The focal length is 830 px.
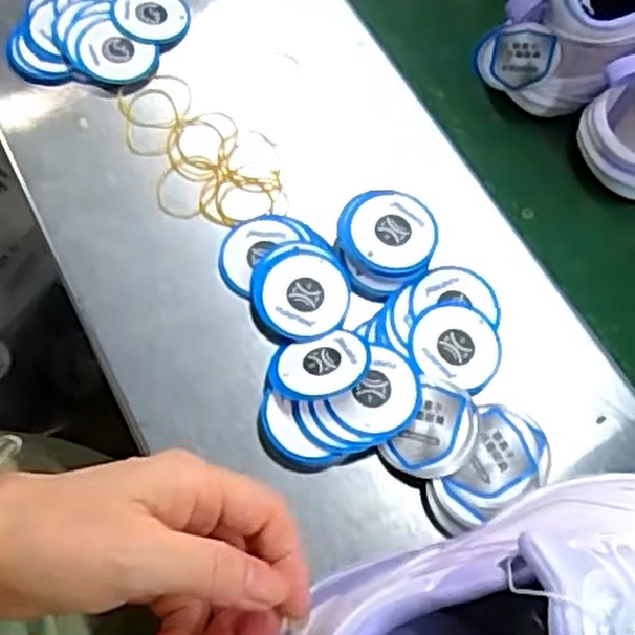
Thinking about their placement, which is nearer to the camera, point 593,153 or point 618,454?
point 618,454

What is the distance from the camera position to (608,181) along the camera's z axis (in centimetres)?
51.3

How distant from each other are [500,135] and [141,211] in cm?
24.0

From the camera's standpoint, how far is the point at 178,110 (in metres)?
0.50

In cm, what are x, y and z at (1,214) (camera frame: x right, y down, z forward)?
(-26.8, -8.8, 69.1)

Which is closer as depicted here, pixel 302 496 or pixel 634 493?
pixel 634 493

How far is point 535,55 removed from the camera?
1.609 feet

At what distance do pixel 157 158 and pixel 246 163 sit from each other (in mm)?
52

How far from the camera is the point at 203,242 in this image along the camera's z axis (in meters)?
0.46

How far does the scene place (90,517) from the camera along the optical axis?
0.29m

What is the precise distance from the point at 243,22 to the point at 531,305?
0.26 m

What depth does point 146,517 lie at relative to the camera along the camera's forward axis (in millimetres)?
294

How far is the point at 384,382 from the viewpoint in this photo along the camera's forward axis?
0.42 metres

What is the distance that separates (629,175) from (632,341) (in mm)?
100

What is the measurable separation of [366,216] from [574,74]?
0.17 m

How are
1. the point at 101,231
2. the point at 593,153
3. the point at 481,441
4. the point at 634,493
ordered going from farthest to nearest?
the point at 593,153
the point at 101,231
the point at 481,441
the point at 634,493

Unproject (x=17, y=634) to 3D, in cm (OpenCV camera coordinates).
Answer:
(-17.3, 18.1, 48.9)

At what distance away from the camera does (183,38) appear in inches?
20.10

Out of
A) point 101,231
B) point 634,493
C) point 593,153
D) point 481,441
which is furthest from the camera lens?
point 593,153

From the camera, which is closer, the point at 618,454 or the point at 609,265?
the point at 618,454

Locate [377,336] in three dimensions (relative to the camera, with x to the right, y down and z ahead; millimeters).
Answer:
(31, 10, 435)

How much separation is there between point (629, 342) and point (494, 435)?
131mm

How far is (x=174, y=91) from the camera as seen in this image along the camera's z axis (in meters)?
0.50
